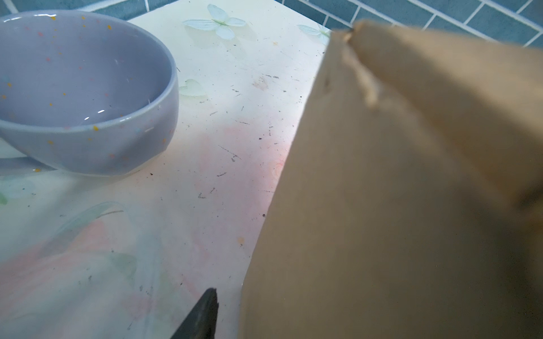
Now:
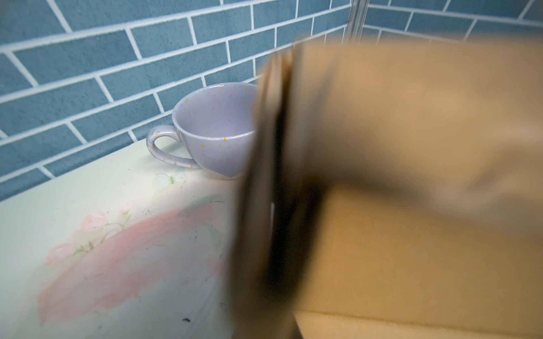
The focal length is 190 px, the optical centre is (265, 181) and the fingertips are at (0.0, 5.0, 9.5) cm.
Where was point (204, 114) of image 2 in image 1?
[31, 71]
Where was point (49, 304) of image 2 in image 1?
out of view
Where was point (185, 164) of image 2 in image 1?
[22, 169]
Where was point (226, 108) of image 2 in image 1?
[76, 58]
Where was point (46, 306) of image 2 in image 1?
out of view
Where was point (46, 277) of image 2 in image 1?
out of view
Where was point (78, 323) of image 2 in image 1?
out of view
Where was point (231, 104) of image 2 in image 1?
[86, 51]
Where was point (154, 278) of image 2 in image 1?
out of view
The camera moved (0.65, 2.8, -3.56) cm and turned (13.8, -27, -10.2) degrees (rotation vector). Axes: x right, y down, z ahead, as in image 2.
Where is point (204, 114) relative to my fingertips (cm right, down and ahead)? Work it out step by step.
In image 1: (31, 71)
Lens distortion: small, but non-square pixels can throw off triangulation
Depth by eye ≈ 25.8 cm
Right of the camera ≈ -8.2 cm
Down from the camera ≈ -8.5 cm
Offset = (right, down, depth) - fingertips = (-8.2, -8.5, 25.8) - (0.0, 5.0, 9.5) = (-8.2, -13.5, 16.3) cm
Would closing now pinch that exact spot? no
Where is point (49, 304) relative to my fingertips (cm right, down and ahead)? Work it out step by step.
In image 1: out of view, so can't triangulate
Depth by eye ≈ 16.2 cm
Right of the camera ≈ -18.6 cm
Down from the camera ≈ 9.8 cm
Offset = (right, down, depth) - fingertips = (-18.6, 9.8, 16.2) - (0.0, 5.0, 9.5) = (-18.6, 4.8, 6.7) cm
Would closing now pinch that exact spot? no
